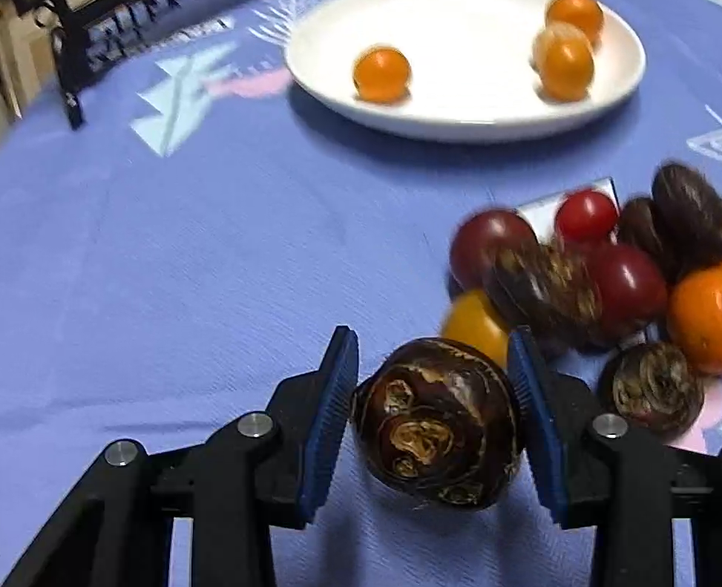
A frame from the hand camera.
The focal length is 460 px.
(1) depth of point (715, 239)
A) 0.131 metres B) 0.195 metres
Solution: A
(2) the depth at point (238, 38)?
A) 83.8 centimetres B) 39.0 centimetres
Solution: B
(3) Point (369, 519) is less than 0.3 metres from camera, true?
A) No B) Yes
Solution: B
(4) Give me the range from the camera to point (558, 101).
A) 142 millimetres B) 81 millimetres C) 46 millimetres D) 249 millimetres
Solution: D
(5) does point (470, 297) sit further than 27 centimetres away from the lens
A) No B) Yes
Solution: A
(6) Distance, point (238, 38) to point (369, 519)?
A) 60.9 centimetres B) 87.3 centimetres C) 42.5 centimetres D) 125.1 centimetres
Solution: C
